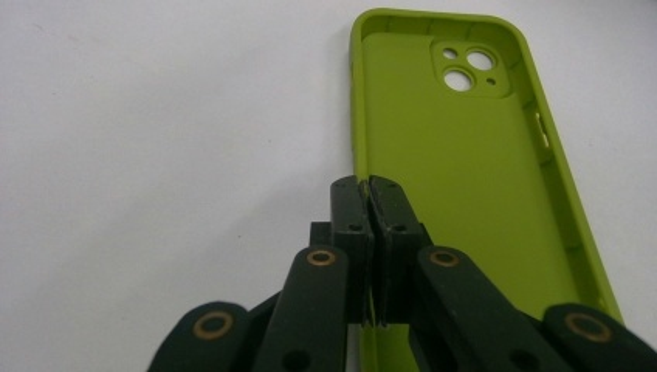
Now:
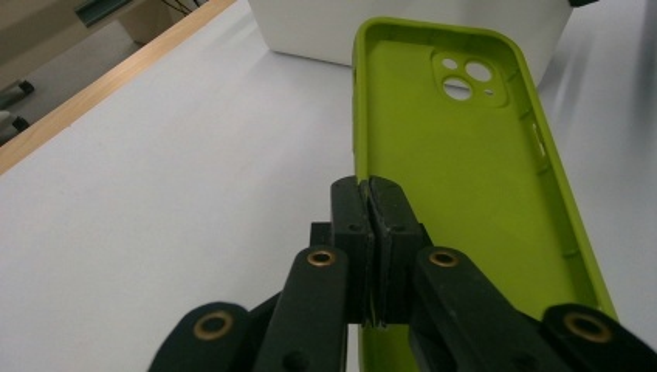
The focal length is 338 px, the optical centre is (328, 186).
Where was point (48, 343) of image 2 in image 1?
[29, 349]
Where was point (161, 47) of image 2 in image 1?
out of view
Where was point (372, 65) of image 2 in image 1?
moved
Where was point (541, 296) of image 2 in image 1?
moved
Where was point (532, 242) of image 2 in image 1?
moved
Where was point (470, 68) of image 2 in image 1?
moved
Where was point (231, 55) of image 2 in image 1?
out of view
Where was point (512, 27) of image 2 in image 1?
out of view
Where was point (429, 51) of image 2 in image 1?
moved
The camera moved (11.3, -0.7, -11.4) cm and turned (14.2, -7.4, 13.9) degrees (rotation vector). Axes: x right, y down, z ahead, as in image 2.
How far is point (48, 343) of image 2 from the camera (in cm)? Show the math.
In image 1: (29, 349)
Lens distortion: small
With the camera's turn undone = (29, 349) rotated by (-14.2, 7.4, -13.9) degrees = (112, 517)
Disparity in y = 517 − 343 = 174 px
Pixels from centre = 517 − 186 = 331 px
Depth = (focal length × move down − pixels from centre × move ahead) ÷ disparity = (338 × (-0.7) − 331 × (-11.4)) ÷ 174 = (-236.6 − (-3773.4)) ÷ 174 = 3536.8 ÷ 174 = 20.3 cm
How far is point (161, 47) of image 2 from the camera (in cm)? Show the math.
In image 1: out of view, so can't triangulate
Depth by eye ≈ 45.8 cm
